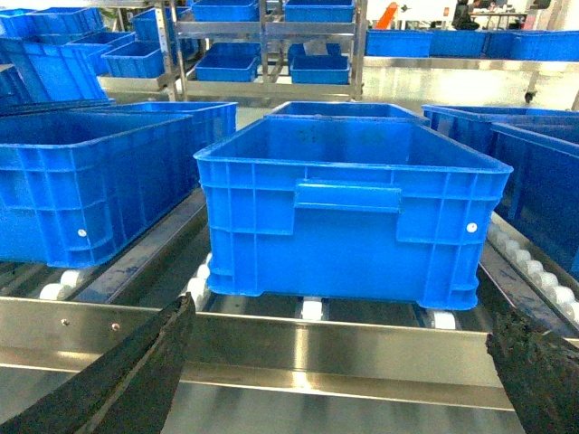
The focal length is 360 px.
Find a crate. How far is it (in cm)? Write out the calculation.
Position in the image: (348, 218)
Edges: (204, 192), (492, 212)
Apparent size = sqrt((492 - 204)**2 + (212 - 192)**2) = 289 px
Physical size ~ 29.0 cm
Distance from the camera = focal length * physical size / apparent size = 360 * 29.0 / 289 = 36.1 cm
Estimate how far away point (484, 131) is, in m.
0.771
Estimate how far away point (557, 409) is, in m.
0.074
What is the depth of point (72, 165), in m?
0.414
